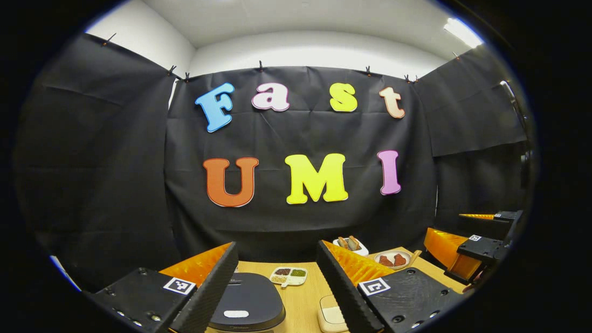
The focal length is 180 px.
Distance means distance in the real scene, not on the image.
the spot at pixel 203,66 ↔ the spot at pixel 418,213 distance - 79.8 in
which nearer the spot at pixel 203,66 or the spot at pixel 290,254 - The spot at pixel 290,254
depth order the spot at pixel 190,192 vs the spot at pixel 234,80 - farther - The spot at pixel 234,80
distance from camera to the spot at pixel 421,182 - 33.8 in
